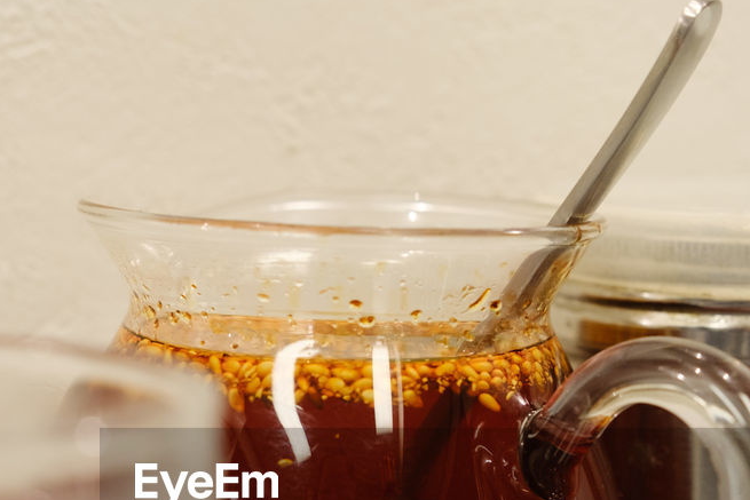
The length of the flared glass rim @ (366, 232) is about 7.9 cm.
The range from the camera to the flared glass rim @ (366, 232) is 32.5 cm.
